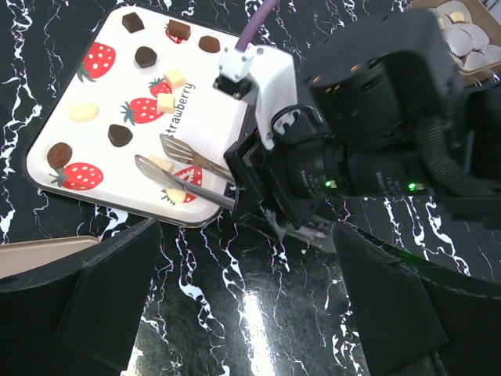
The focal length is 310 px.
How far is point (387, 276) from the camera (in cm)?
9.4
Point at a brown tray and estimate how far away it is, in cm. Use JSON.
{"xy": [484, 19], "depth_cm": 63.6}
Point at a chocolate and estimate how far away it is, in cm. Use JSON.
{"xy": [119, 133], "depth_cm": 42.7}
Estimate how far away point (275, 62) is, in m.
0.23
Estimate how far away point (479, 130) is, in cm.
17.4
